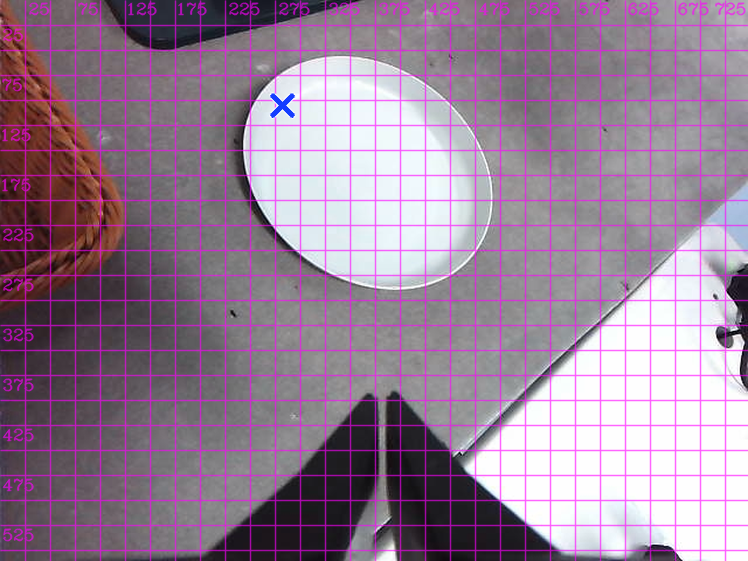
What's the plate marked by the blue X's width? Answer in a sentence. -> The plate marked by the blue X is roughly 7.5 in across.
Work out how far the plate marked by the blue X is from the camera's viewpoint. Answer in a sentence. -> Seen from the camera, the plate marked by the blue X lies at a depth of 15.0 in.
